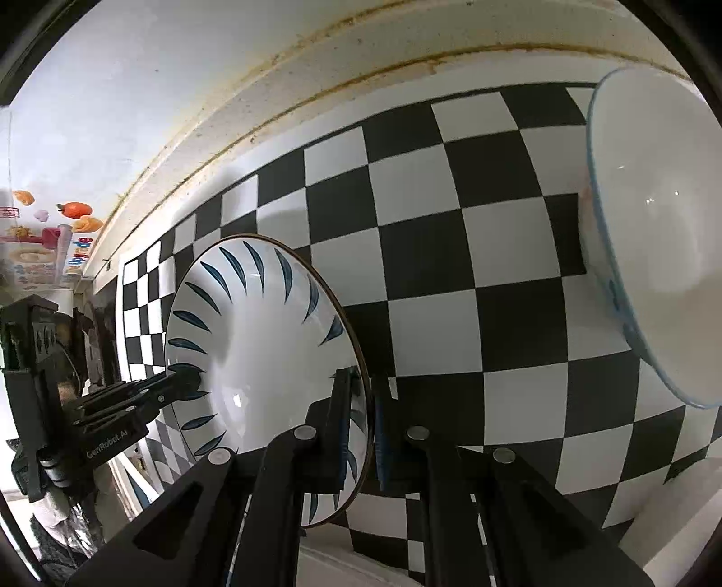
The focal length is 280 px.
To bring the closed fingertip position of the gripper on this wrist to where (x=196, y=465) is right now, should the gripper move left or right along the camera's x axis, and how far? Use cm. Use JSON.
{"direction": "left", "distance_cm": 4.5}

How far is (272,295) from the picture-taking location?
5.91 inches

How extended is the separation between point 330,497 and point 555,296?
0.142 metres

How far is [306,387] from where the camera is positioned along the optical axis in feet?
0.483

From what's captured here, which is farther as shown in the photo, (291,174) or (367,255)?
(291,174)

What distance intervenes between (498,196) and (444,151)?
1.44 inches

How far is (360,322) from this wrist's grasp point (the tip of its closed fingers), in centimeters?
3.1

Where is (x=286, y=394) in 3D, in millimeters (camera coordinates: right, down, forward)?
(-43, 52, 155)

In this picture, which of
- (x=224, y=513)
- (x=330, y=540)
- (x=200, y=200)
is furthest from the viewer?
(x=200, y=200)

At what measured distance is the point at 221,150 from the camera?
0.197 metres

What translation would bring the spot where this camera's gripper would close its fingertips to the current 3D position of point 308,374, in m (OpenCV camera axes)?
(-0.028, 0.000, 0.016)

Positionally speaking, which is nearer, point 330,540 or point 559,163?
point 559,163

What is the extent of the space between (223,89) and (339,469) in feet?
0.774

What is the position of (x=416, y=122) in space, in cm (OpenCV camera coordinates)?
(3.2, -10.1, 12.6)

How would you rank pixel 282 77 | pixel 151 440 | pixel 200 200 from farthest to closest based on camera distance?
pixel 151 440 > pixel 200 200 > pixel 282 77

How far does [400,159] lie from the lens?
0.430ft

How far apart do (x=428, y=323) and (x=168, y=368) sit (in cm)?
19.1

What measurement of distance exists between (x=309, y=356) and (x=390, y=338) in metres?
0.044

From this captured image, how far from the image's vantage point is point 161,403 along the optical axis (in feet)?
0.494

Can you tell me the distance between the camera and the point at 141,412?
5.06 inches

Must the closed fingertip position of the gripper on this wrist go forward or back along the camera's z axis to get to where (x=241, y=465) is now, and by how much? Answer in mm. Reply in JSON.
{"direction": "back", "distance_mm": 65}

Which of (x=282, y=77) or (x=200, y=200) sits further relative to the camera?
(x=200, y=200)

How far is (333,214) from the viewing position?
0.149 meters

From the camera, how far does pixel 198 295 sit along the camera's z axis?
0.170 m

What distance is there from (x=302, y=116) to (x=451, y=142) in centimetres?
11.0

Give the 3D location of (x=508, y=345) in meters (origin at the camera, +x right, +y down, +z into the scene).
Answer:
(0.067, 0.017, 0.111)

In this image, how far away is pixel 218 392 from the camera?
18.2 cm
